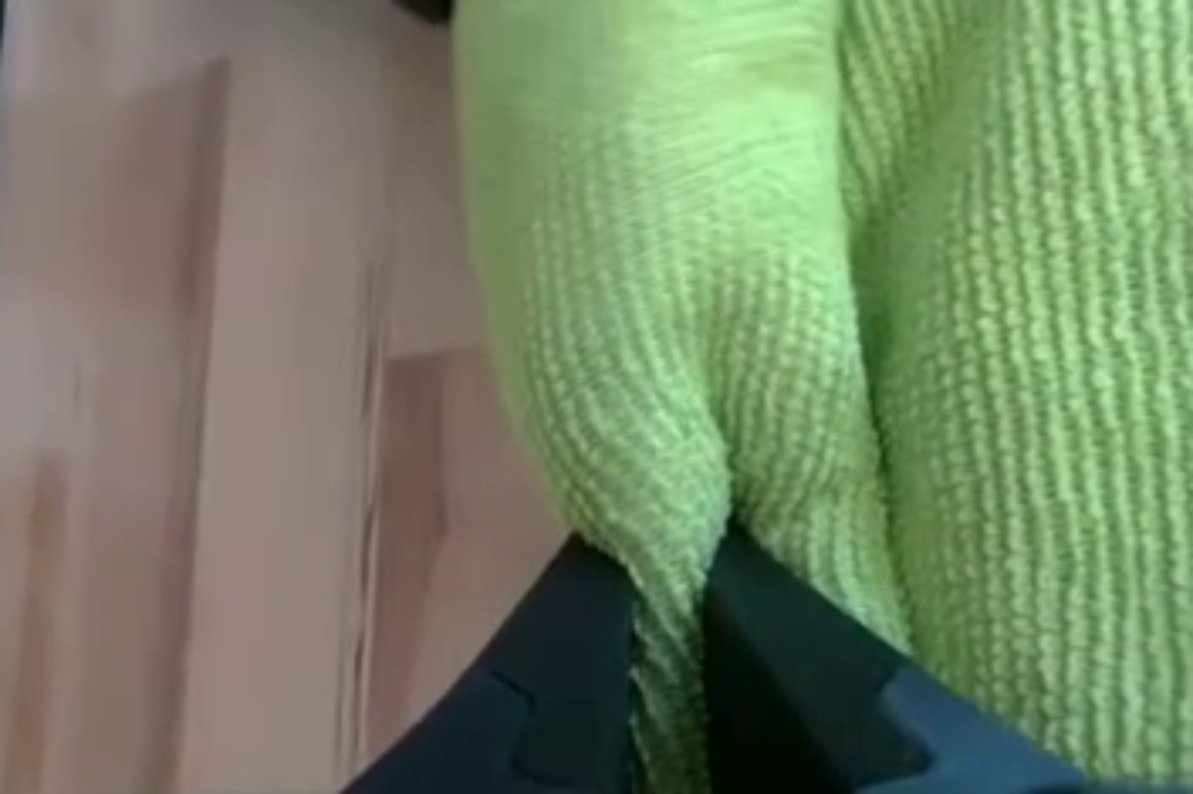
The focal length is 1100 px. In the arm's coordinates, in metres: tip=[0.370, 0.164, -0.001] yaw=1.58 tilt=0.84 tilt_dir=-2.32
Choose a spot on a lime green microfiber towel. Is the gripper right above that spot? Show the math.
Lime green microfiber towel: at (1042, 109)
Going straight down, the gripper lands at: (717, 577)
Gap right in the image ≈ 0.037 m
Gap up in the image ≈ 0.042 m
Image right, in the arm's axes = (cos(yaw), sin(yaw)) = (cos(1.58), sin(1.58)) = (-0.009, 1.000)
Image up, in the arm's axes = (-sin(yaw), cos(yaw)) = (-1.000, -0.009)
Move = gap right * image right + gap up * image up = 0.037 * (-0.009, 1.000) + 0.042 * (-1.000, -0.009) = (-0.042, 0.037) m
New position = tip + move = (0.370, 0.164) + (-0.042, 0.037) = (0.328, 0.201) m
Length of the move = sqrt((-0.042)^2 + 0.037^2) = 0.056 m
Lined up (within 0.02 m)? 0.056 >= 0.02, so no
